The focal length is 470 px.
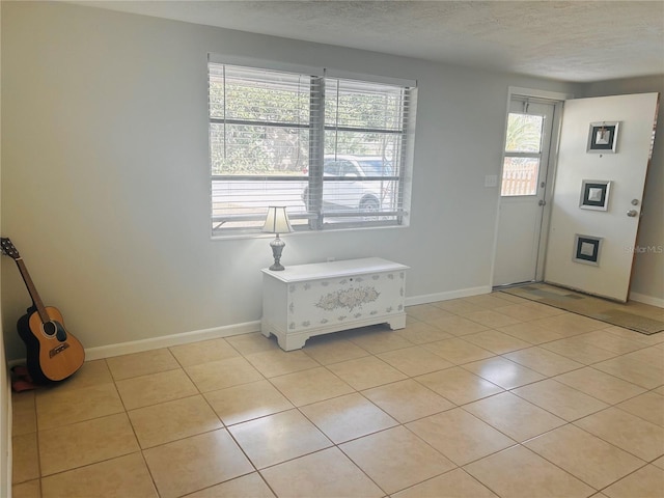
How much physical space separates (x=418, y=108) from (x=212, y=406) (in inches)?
117

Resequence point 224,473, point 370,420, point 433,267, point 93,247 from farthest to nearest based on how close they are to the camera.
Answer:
point 433,267
point 93,247
point 370,420
point 224,473

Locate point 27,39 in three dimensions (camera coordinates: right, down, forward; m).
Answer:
(-1.73, -1.19, 2.67)

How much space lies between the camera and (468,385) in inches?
116

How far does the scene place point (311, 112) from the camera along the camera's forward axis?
3.70 meters

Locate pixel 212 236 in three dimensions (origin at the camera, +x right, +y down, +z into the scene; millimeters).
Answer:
(-883, -96, 3469)

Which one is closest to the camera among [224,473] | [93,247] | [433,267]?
[224,473]

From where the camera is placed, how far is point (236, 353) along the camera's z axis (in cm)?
331

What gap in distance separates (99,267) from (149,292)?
37 centimetres

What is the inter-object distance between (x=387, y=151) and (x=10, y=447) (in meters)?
3.30

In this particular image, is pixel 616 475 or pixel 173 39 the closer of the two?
pixel 616 475

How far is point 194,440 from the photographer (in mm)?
2303

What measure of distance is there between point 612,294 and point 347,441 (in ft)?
12.4

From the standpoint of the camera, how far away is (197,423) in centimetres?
244

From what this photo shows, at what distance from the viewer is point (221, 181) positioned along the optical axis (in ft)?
11.3

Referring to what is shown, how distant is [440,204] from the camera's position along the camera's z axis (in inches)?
176

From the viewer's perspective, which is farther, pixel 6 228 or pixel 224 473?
pixel 6 228

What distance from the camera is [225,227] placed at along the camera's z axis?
3.53 m

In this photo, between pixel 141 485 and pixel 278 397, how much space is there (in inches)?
35.3

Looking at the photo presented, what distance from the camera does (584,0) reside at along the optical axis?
2416 mm

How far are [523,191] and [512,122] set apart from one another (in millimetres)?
770

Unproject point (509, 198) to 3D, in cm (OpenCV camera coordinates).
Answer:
(191, -54, 505)

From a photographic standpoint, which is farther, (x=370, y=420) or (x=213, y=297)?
(x=213, y=297)
